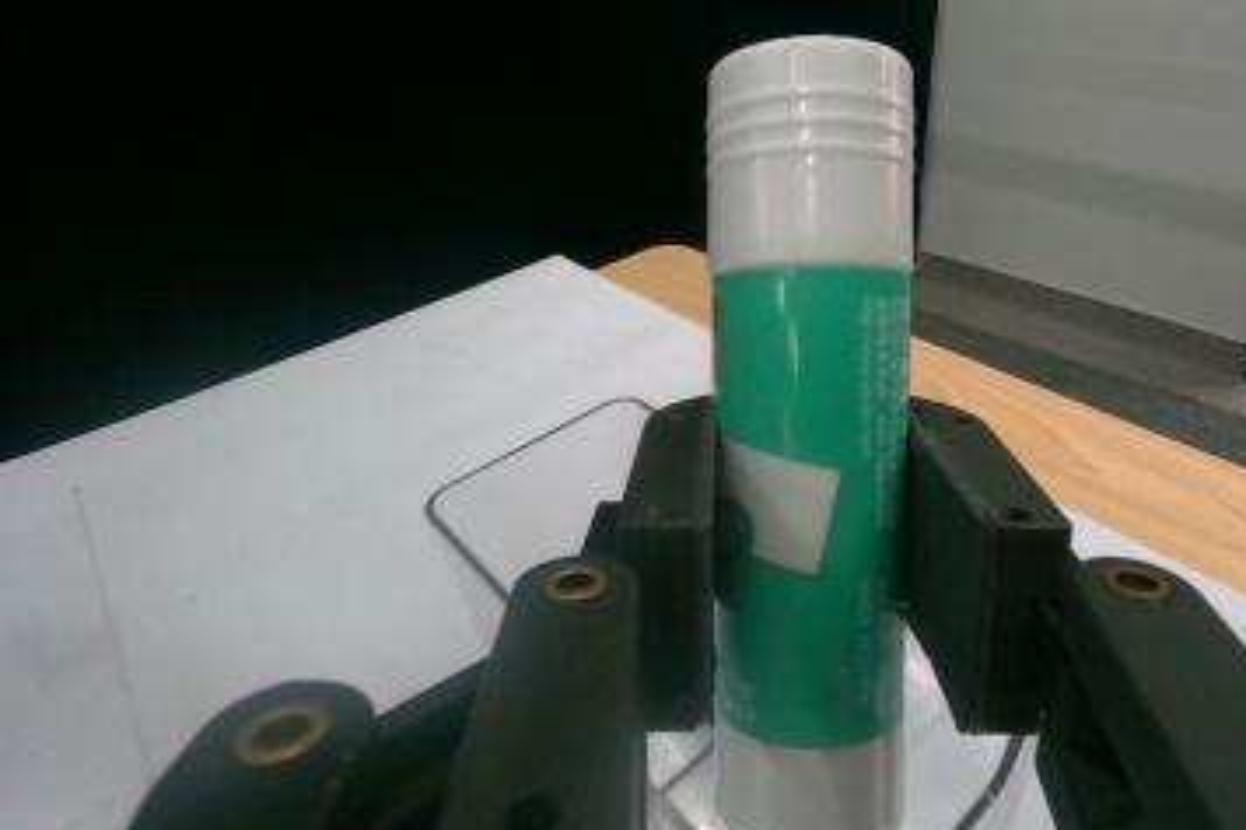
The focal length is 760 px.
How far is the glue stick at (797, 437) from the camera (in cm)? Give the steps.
Actual span ~ 2.2 cm
Endpoints: (722, 437), (904, 437)
Span in pixels = 904 - 722 = 182 px
Distance = focal length * actual span / span in pixels = 760 * 2.2 / 182 = 9.2 cm
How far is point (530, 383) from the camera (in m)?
0.409
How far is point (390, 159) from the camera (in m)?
0.594
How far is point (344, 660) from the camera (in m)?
0.266
